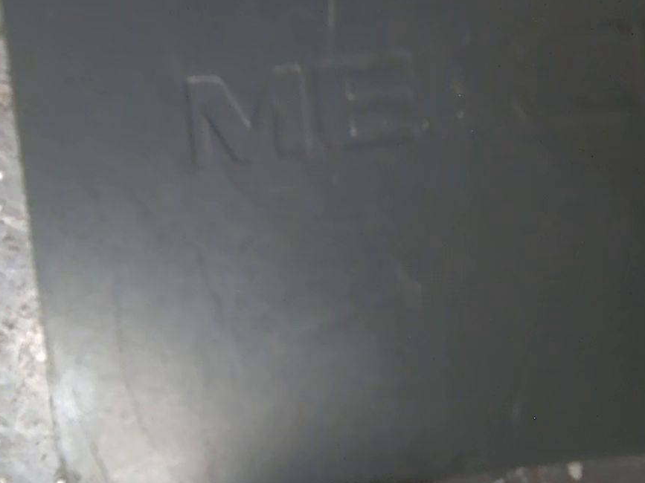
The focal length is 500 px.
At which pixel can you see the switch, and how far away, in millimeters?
(530, 179), 67 millimeters

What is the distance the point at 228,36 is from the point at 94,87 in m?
0.02

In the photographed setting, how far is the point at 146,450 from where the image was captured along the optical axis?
76 mm

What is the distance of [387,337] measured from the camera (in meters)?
0.07

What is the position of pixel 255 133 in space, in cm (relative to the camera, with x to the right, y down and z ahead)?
(-0.9, -1.4, 7.4)

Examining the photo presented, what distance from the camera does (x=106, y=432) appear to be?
7.6cm

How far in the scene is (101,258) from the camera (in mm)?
78

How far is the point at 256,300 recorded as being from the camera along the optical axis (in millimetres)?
75

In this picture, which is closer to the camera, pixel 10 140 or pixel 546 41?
pixel 546 41

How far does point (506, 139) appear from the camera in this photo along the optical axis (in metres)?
0.07

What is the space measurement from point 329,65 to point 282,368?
0.136ft

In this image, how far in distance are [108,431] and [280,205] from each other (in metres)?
0.04

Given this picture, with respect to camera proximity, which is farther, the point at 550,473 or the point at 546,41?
the point at 550,473

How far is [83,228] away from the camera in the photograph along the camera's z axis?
0.257ft

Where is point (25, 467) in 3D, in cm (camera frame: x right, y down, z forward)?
(-5.8, 4.2, 10.1)

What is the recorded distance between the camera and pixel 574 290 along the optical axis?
0.07 metres

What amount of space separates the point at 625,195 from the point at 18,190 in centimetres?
10.6
